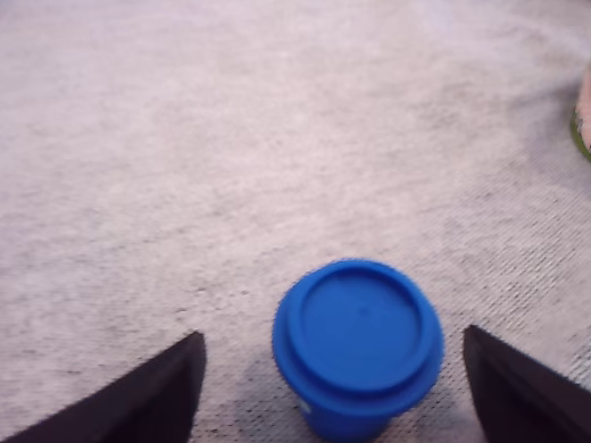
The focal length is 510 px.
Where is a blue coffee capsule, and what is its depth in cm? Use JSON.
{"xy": [358, 347], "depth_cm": 10.4}
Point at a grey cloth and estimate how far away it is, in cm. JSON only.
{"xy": [229, 124], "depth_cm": 20.7}
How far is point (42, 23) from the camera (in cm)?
25.1
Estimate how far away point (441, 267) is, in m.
0.16
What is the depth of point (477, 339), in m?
0.12
